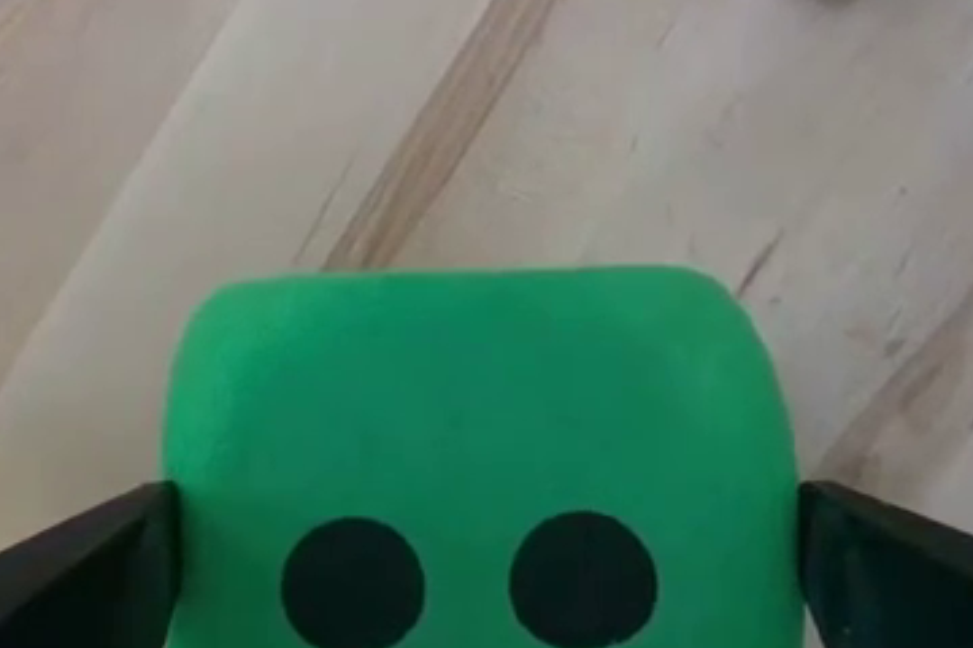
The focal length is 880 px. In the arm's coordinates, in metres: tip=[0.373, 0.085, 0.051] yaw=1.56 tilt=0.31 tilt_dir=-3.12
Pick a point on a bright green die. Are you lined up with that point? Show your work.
Bright green die: at (487, 633)
Spot straight below the gripper: (494, 513)
Error right in the image ~ -0.002 m
Error up in the image ~ -0.014 m
Image right, in the arm's axes = (cos(yaw), sin(yaw)) = (cos(1.56), sin(1.56)) = (0.011, 1.000)
Image up, in the arm's axes = (-sin(yaw), cos(yaw)) = (-1.000, 0.011)
Move = error right * image right + error up * image up = -0.002 * (0.011, 1.000) + (-0.014) * (-1.000, 0.011) = (0.014, -0.002) m
Goal = tip + move = (0.373, 0.085) + (0.014, -0.002) = (0.387, 0.083) m
Length of the move = sqrt(0.014**2 + (-0.002)**2) = 0.014 m
Lined up (within 0.02 m)? 0.014 < 0.02, so yes
